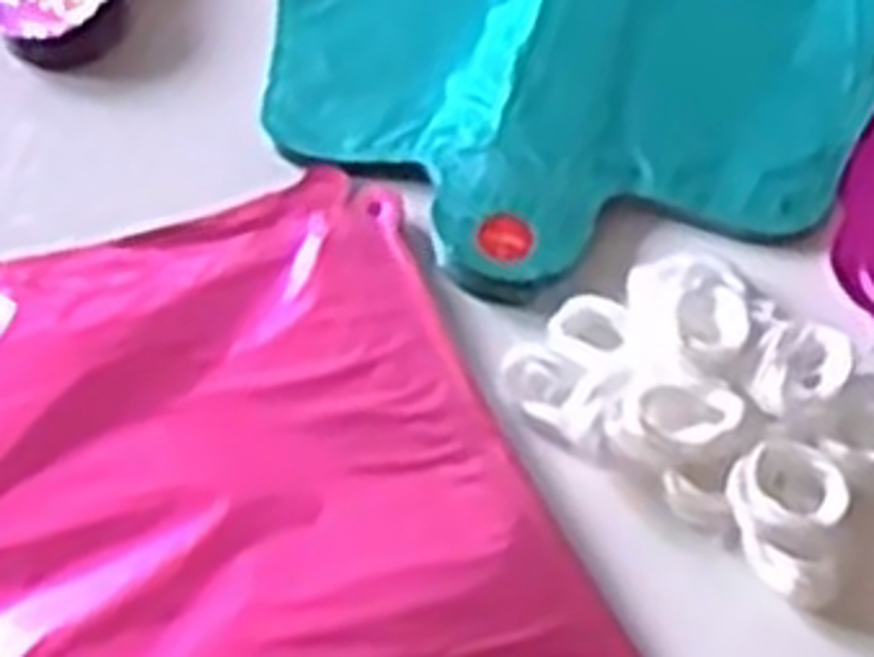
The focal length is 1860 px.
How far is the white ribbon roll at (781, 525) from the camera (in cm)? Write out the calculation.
Edges: (796, 441), (796, 608)
True size ≈ 3.9 cm
Size in the image = 608 - 441 = 167 px
Depth = focal length × true size / size in the image = 1860 × 3.9 / 167 = 43.4 cm
